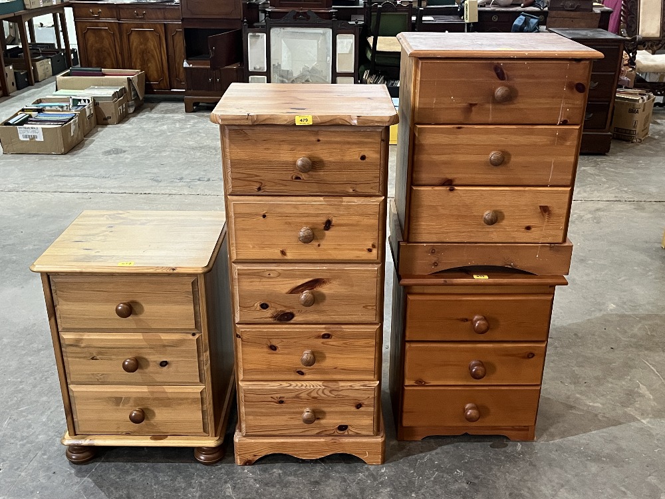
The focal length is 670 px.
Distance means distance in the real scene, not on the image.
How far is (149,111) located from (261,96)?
16.7 ft

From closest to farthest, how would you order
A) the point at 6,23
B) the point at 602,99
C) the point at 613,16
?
the point at 602,99
the point at 613,16
the point at 6,23

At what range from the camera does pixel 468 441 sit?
229 cm

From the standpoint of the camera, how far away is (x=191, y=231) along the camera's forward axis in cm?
220

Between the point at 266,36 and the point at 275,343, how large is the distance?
451cm

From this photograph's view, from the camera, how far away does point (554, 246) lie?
2020 millimetres

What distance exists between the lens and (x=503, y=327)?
211cm

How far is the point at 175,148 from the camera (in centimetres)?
552

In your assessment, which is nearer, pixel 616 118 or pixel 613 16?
pixel 616 118

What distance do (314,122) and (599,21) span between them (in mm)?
4939

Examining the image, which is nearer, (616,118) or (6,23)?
(616,118)

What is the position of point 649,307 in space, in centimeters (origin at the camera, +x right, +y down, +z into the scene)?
(149, 27, 316)

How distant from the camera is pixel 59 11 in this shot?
7.88 m

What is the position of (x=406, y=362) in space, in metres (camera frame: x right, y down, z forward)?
(0.24, 0.36, 2.15)

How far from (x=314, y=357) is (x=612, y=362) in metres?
1.40

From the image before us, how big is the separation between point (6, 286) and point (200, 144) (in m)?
2.65

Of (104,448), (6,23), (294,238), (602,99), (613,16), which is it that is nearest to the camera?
(294,238)

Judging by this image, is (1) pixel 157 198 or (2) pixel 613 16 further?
(2) pixel 613 16

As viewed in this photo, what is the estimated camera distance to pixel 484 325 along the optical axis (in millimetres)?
2072

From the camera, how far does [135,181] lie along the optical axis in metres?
4.69

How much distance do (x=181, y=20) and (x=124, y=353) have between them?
5186 mm

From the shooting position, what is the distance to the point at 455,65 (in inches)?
70.9

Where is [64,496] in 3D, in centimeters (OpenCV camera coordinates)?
(-81, 75, 203)
